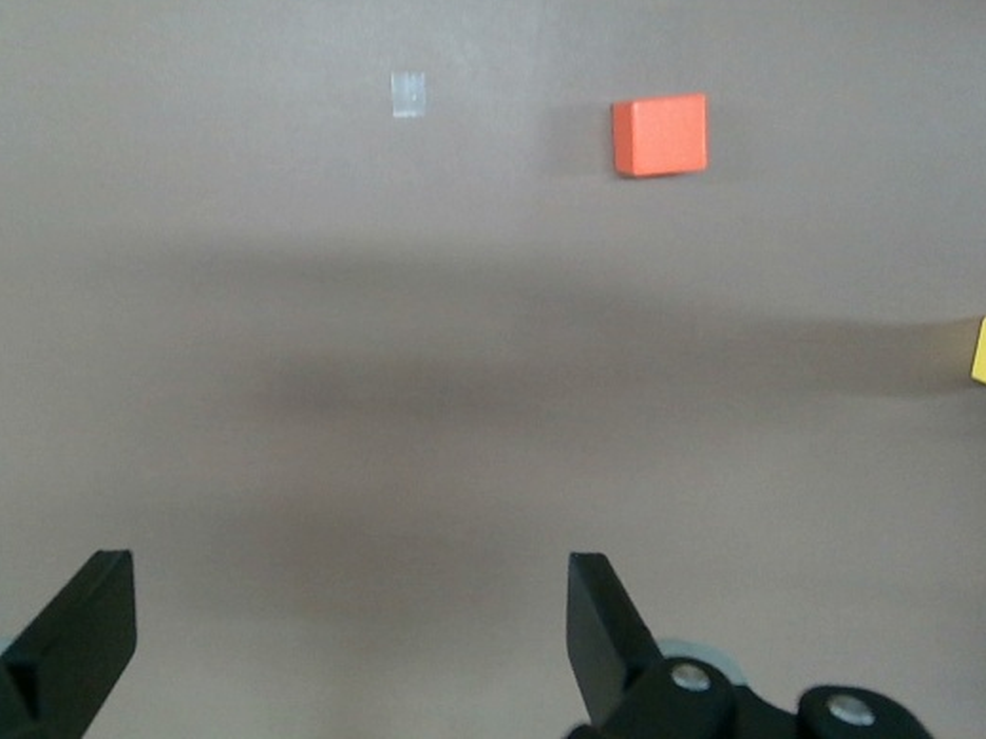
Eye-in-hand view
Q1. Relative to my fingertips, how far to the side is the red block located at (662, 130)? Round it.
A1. Right by 7 in

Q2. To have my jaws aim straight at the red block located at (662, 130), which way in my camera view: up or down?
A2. Up

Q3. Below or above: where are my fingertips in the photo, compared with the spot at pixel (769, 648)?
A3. Above

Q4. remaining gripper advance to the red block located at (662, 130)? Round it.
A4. 13 in

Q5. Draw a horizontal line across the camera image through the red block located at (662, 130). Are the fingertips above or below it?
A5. Below

